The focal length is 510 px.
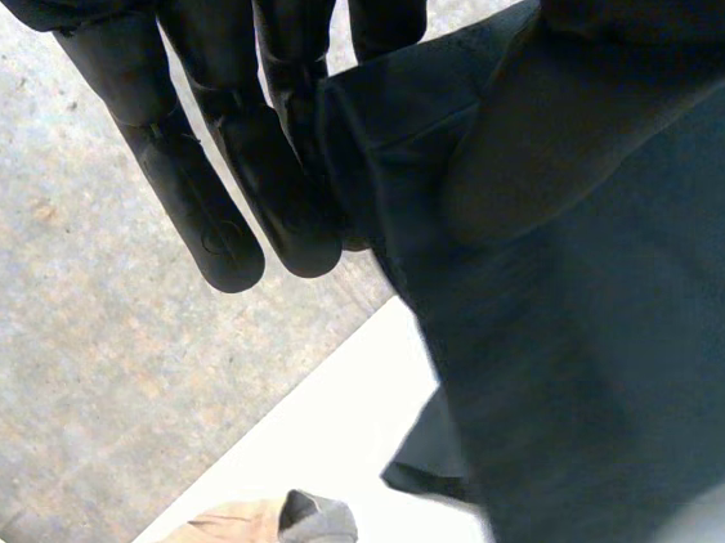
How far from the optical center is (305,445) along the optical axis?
596mm

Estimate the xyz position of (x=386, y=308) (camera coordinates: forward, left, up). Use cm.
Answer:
(79.0, -3.9, -5.8)

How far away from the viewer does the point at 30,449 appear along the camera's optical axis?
0.653 metres

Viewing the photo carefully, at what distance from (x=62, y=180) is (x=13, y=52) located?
0.161m

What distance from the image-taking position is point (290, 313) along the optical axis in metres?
0.763

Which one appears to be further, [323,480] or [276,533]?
[323,480]

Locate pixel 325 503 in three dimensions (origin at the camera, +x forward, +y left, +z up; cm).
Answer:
(43.2, 3.2, -20.2)

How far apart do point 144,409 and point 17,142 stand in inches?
15.05

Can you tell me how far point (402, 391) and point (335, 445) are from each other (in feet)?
0.310

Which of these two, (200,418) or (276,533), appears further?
(200,418)

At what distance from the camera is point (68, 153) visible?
25.64 inches

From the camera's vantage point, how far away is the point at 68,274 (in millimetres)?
659

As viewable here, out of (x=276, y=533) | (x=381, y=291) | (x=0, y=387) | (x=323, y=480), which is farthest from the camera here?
(x=381, y=291)

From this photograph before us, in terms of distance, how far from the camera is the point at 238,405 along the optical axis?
2.439 feet

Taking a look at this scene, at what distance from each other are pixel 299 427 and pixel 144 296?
27.7 cm

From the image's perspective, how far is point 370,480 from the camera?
1.511ft

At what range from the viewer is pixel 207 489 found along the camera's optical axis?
0.678 meters
